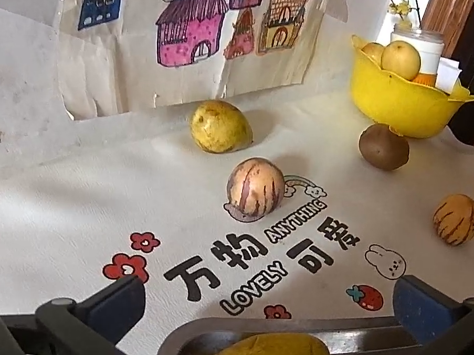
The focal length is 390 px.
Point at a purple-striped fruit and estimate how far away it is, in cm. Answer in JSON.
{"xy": [255, 183], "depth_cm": 31.1}
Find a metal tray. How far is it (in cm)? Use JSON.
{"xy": [366, 347], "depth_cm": 24.6}
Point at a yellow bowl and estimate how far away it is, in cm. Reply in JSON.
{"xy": [415, 110], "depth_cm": 51.7}
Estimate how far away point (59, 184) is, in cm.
28.7
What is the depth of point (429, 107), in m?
0.509
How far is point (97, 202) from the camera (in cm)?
28.7
